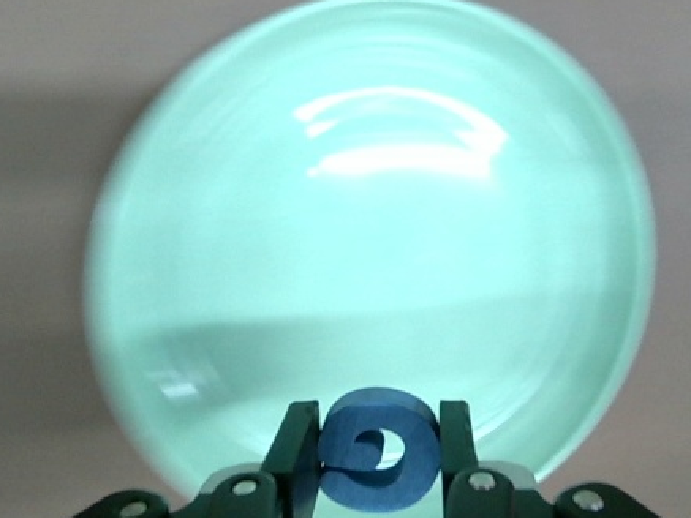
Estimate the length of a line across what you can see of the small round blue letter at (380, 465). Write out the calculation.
Actual size ≈ 2.9 cm
Opposite edges: (380, 387), (380, 512)
Size in the image = 512 − 387 = 125 px
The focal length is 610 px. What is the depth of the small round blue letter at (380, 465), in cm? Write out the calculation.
Distance from the camera = focal length × actual size ÷ size in the image = 610 × 2.9 ÷ 125 = 14.2 cm
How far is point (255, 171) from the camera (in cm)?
20.7
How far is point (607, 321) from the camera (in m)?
0.246
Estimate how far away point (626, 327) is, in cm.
24.3
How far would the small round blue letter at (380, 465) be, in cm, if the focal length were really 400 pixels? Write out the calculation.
Distance from the camera = focal length × actual size ÷ size in the image = 400 × 2.9 ÷ 125 = 9.3 cm
